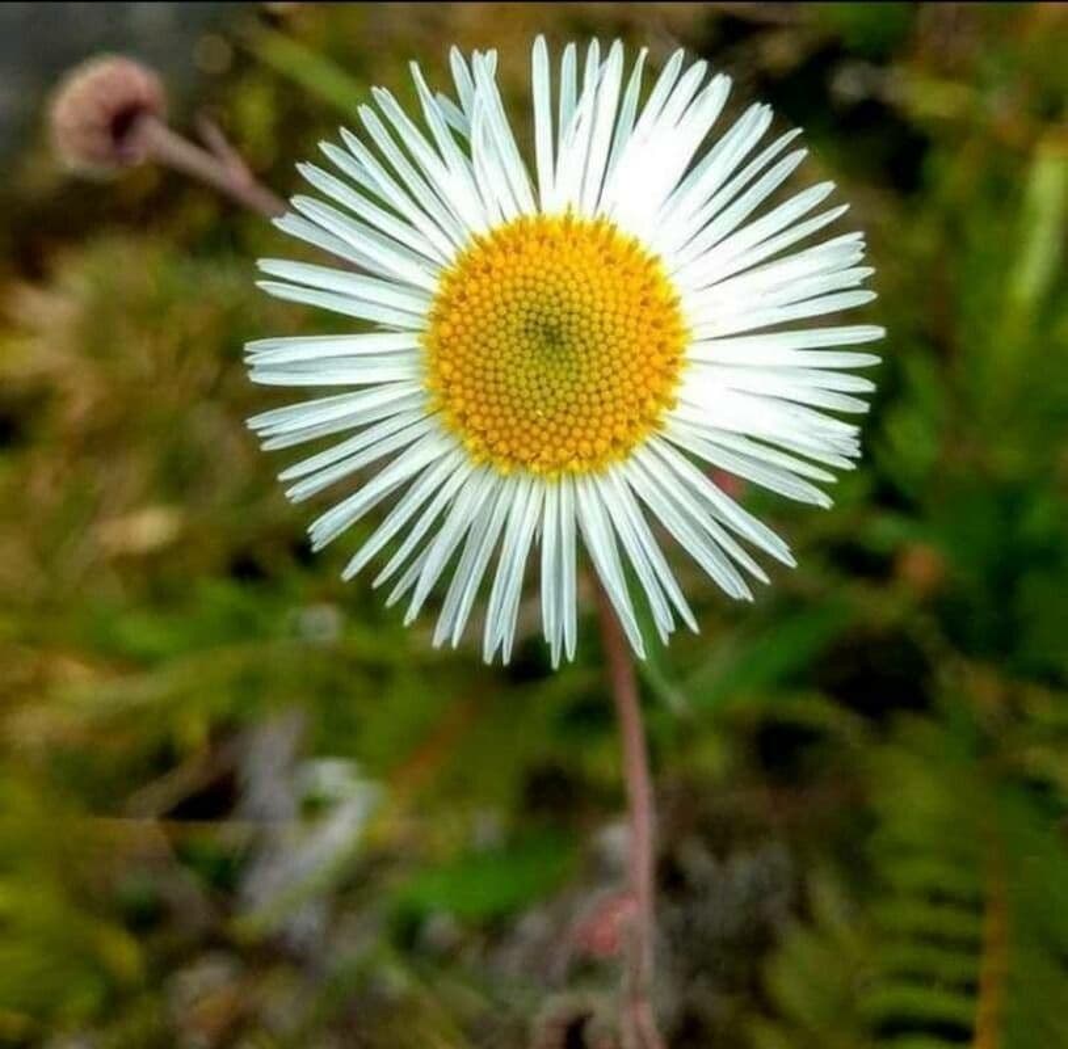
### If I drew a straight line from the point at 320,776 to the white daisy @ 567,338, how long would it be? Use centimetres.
5.8 cm

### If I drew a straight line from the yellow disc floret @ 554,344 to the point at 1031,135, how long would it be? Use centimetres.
5.4 cm

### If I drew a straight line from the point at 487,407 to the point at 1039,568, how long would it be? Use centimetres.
4.5 cm

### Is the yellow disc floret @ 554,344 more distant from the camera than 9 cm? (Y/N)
Y

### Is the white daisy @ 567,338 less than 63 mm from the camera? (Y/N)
N

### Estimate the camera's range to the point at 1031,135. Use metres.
0.159 m

